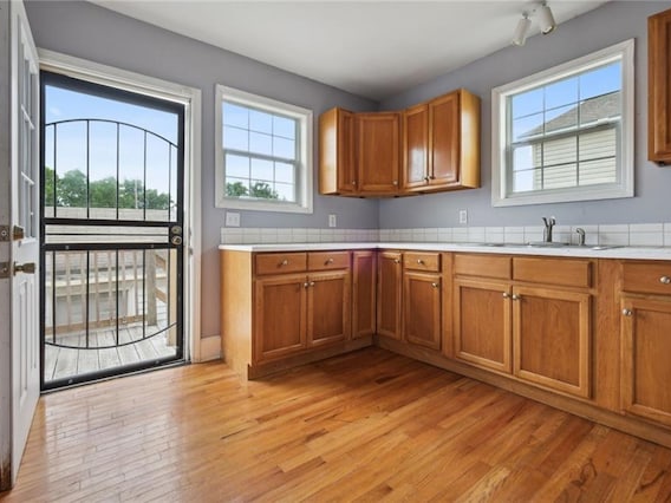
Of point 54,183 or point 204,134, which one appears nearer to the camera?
point 54,183

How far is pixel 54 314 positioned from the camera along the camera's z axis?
8.03ft

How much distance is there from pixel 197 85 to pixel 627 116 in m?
2.93

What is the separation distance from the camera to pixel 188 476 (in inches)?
57.6

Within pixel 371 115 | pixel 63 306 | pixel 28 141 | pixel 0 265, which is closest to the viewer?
pixel 0 265

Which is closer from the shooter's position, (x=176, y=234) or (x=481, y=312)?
(x=481, y=312)

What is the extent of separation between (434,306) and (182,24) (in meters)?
2.66

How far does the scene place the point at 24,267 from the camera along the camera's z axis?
1533 millimetres

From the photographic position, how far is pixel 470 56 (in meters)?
2.97

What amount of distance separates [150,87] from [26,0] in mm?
725

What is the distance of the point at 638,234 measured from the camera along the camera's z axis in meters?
2.20

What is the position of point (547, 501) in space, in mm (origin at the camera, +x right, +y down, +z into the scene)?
(771, 906, 1315)

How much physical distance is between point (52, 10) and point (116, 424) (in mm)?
2416

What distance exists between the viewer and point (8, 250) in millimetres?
1421

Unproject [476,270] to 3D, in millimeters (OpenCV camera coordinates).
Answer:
(913, 126, 2349)

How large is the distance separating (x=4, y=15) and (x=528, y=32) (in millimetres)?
3010

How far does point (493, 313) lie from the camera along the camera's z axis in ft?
7.46

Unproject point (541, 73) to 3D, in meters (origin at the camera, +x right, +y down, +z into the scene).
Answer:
(1.50, -1.29, 2.64)

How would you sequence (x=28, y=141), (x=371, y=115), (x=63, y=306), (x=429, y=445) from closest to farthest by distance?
(x=429, y=445)
(x=28, y=141)
(x=63, y=306)
(x=371, y=115)

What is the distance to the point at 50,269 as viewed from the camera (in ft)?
7.74

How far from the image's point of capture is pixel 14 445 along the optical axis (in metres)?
1.44

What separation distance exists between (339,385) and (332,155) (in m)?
1.99

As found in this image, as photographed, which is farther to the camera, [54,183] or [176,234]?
[176,234]
